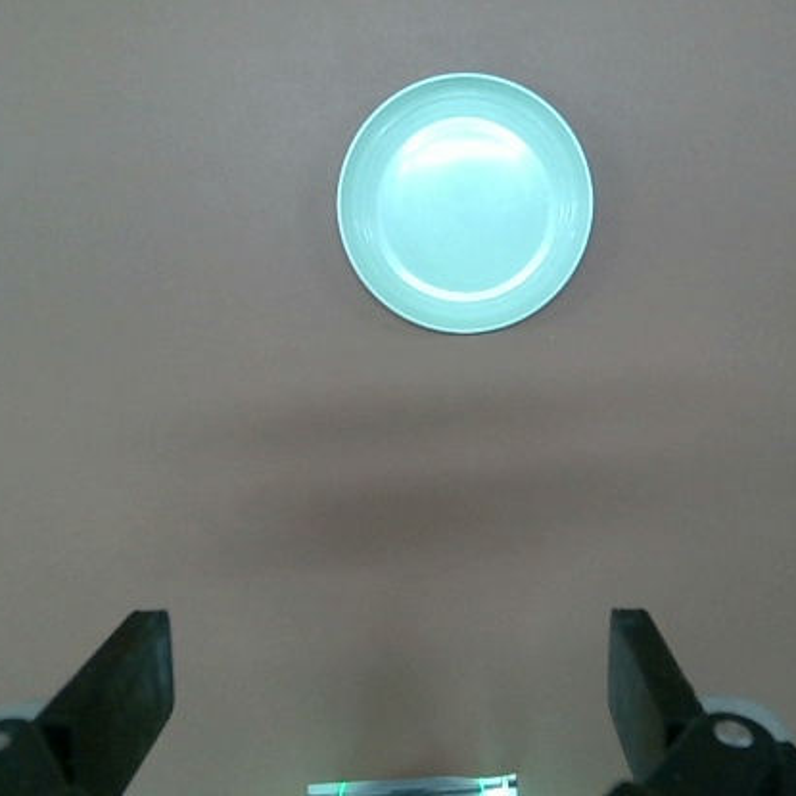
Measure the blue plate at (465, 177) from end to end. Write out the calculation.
Physical size ≈ 19.8 cm
Edges: (465, 73), (465, 332)
Size in the image = 332 - 73 = 259 px
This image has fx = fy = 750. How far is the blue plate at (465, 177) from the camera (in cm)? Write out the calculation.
Distance from the camera = focal length · physical size / size in the image = 750 · 19.8 / 259 = 57.3 cm
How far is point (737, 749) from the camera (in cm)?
10.0
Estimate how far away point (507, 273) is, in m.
0.60
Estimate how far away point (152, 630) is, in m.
0.14
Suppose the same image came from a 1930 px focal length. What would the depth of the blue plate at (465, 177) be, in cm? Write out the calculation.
Distance from the camera = focal length · physical size / size in the image = 1930 · 19.8 / 259 = 147.5 cm
